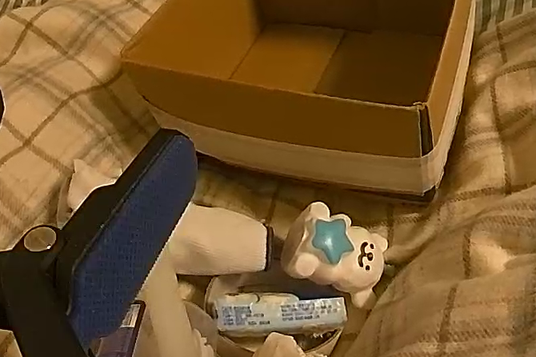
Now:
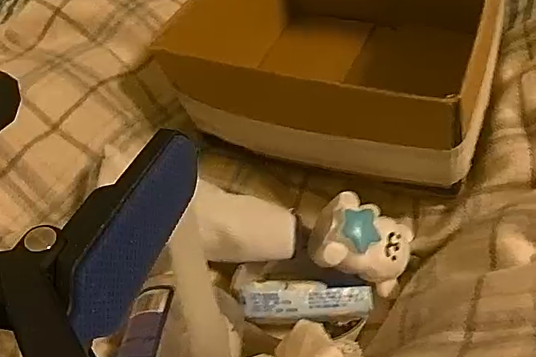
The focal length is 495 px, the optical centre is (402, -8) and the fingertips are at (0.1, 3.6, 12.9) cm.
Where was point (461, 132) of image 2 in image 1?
[431, 139]
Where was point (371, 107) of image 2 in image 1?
[340, 116]
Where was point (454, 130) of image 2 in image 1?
[423, 138]
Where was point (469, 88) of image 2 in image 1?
[437, 94]
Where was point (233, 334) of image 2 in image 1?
[206, 348]
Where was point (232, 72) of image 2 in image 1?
[201, 83]
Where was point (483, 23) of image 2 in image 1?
[452, 27]
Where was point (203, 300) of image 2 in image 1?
[174, 315]
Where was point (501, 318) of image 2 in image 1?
[475, 328]
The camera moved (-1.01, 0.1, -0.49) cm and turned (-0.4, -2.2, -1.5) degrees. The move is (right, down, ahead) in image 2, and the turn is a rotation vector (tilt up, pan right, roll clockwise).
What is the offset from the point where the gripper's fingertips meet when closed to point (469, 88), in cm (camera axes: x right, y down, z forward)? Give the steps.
Same point in image 1: (437, 94)
Lens distortion: small
Corrected for the turn = (437, 94) rotated by (0.4, 2.2, 1.5) degrees = (453, 92)
Disparity in x = 453 - 469 = -16 px
Pixels from centre = 453 - 402 = 51 px
Depth = (focal length · move right - pixels from centre · move ahead) / disparity = (495 · (-1.01) - 51 · (-0.49)) / (-16) = (-499.95 - (-24.99)) / (-16) = -474.96 / (-16) = 29.7 cm
Right of the camera = (x - centre x) · depth / focal length = (469 - 402) · 29.7 / 495 = 4.0 cm
Down from the camera = (y - centre y) · depth / focal length = (88 - (-8)) · 29.7 / 495 = 5.8 cm
Offset = (right, down, depth) - fingertips = (4.0, 5.8, 29.7) - (0.1, 3.6, 12.9) = (3.9, 2.2, 16.8) cm
Is that point where the fingertips would close? no
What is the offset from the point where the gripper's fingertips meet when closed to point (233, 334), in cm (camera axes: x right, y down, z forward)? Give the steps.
Same point in image 1: (206, 348)
Lens distortion: too large to triangulate
Estimated depth ≈ 19.1 cm
Right of the camera ≈ -8.4 cm
Down from the camera ≈ 16.9 cm
Offset = (right, down, depth) - fingertips = (-8.4, 16.9, 19.1) - (0.1, 3.6, 12.9) = (-8.5, 13.3, 6.2) cm
Is that point where the fingertips would close? no
